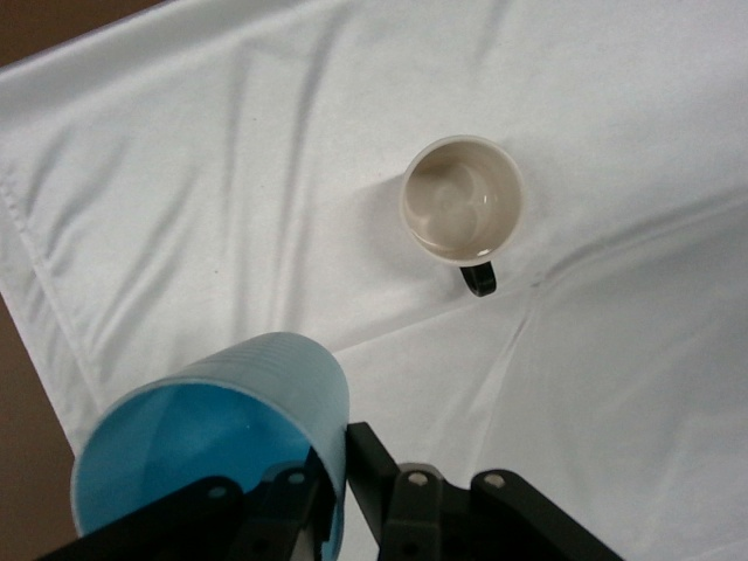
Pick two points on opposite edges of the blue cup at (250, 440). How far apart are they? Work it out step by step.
Real size: about 7.6 cm
Endpoints: (99, 425), (344, 450)
Size in pixels = sqrt((344 - 99)^2 + (450 - 425)^2) = 246 px
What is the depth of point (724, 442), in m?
0.448
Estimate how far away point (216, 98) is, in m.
0.401
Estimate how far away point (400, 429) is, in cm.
44.4
